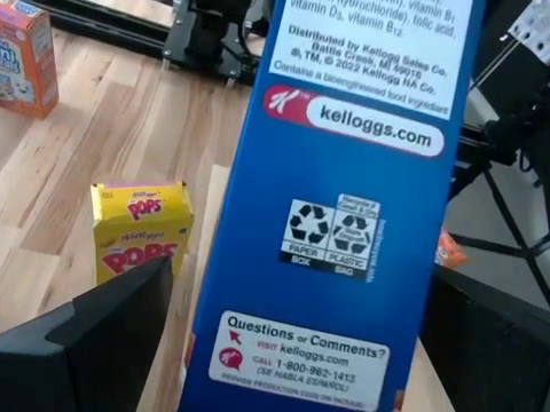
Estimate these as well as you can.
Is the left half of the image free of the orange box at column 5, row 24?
no
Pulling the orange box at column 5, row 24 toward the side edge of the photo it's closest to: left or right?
left
